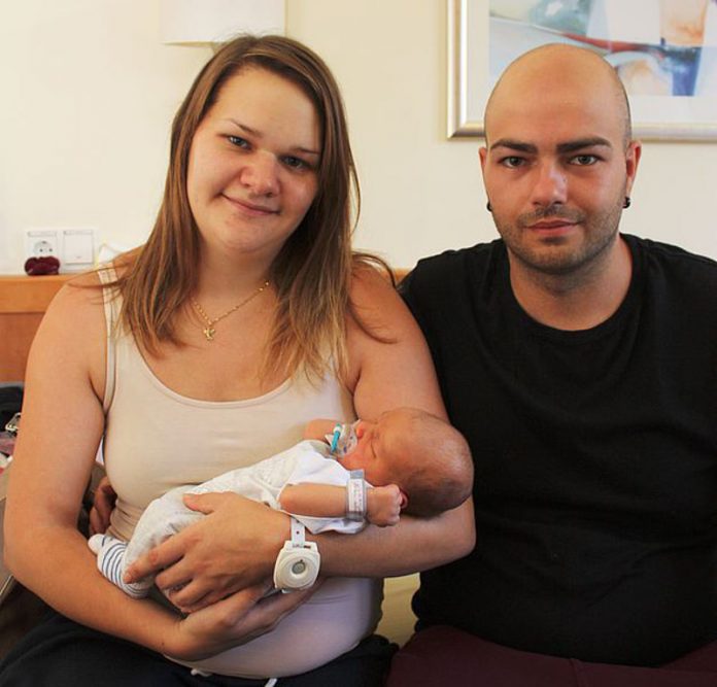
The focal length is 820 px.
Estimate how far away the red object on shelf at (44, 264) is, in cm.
223.2
